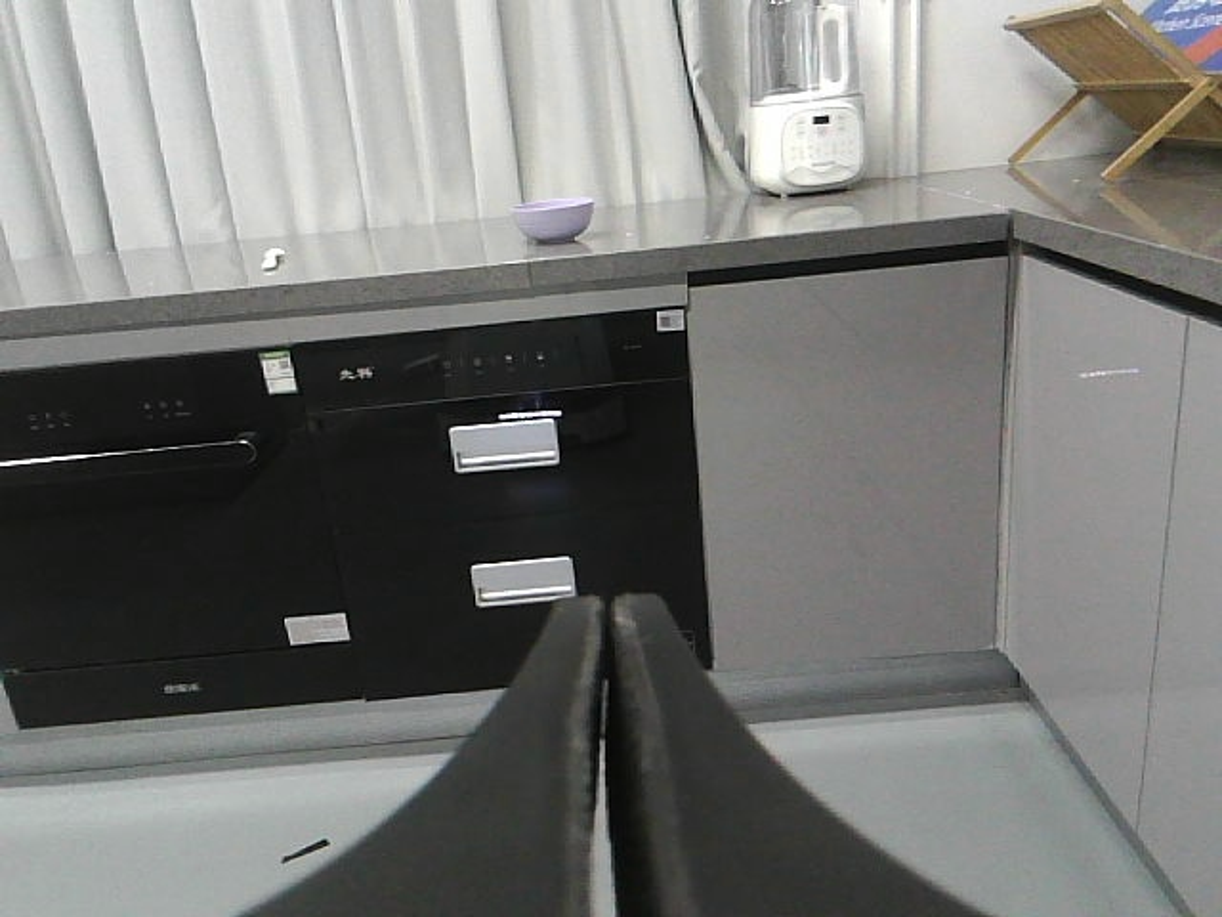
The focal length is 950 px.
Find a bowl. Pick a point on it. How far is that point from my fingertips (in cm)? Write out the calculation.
Where the fingertips would meet: at (608, 669), depth ≈ 12.0 cm
Bowl: at (562, 218), depth ≈ 142.9 cm
Forward = object depth − fingertip depth = 142.9 − 12.0 = 130.9 cm
Right of the fingertips ≈ -6.9 cm
Down from the fingertips ≈ -34.9 cm
Distance = √(forward² + right² + down²) = √(130.9² + (-6.9)² + (-34.9)²) = 135.6 cm
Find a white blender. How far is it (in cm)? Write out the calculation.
Position in the image: (804, 119)
Edges: (751, 97), (860, 97)
Size in the image = 860 − 751 = 109 px
Real size ≈ 18.1 cm
Depth = focal length × real size ÷ size in the image = 950 × 18.1 ÷ 109 = 157.8 cm
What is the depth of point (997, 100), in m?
1.770
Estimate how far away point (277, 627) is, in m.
1.531
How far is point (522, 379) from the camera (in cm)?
137.4
